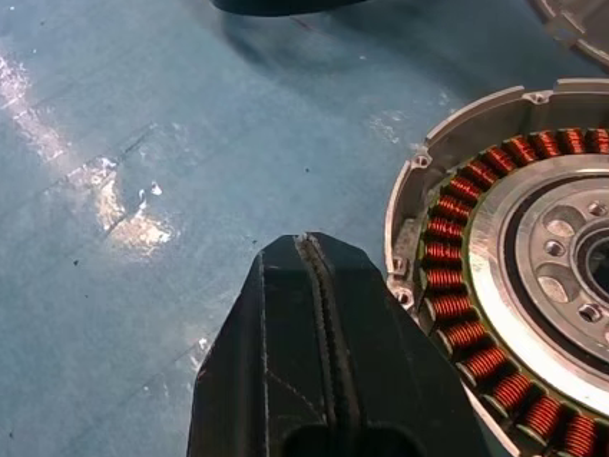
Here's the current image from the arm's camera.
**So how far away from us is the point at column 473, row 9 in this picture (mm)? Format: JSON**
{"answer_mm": 212}

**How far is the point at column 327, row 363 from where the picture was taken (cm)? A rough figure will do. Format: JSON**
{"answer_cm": 7}

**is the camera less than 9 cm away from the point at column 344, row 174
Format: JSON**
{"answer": false}

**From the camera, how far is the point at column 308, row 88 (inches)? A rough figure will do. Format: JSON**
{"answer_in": 8}

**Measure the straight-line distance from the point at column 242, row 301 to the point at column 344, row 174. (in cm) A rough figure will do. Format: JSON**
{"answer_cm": 10}

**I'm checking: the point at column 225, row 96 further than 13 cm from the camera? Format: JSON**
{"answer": true}

